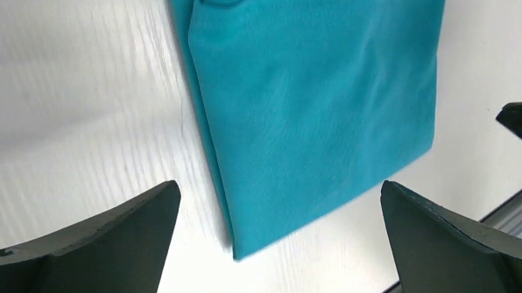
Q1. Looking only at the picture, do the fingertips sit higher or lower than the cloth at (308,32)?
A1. lower

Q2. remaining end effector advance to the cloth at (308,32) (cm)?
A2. 12.5 centimeters

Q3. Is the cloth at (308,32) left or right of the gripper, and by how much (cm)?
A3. 2.4 centimeters right

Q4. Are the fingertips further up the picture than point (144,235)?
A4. yes

